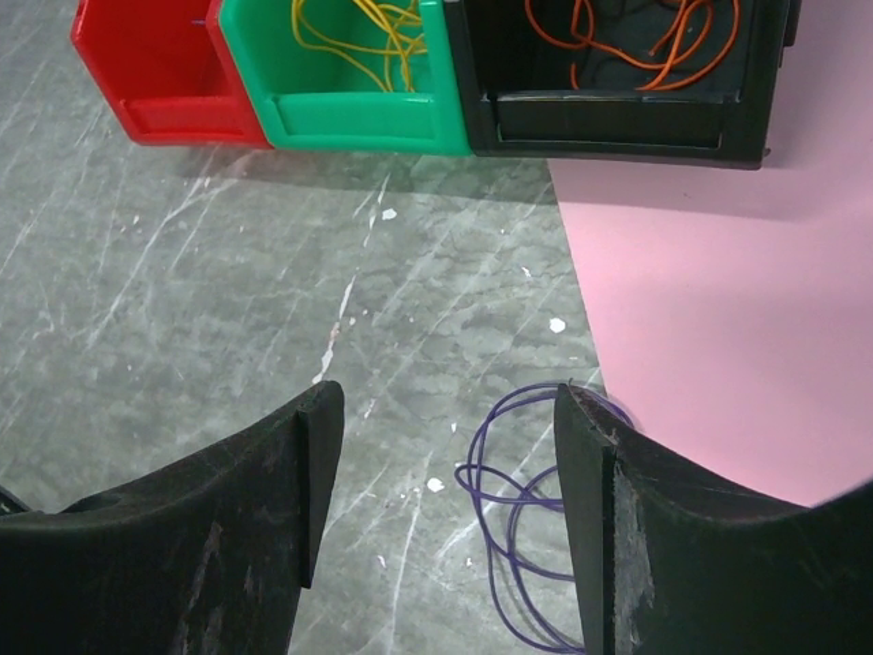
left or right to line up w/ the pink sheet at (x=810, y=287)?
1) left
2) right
2)
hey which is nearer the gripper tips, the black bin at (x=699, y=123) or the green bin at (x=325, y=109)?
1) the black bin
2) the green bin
1)
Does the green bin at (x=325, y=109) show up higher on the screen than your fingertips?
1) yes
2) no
1)
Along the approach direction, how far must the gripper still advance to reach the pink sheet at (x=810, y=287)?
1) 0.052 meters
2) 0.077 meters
2)
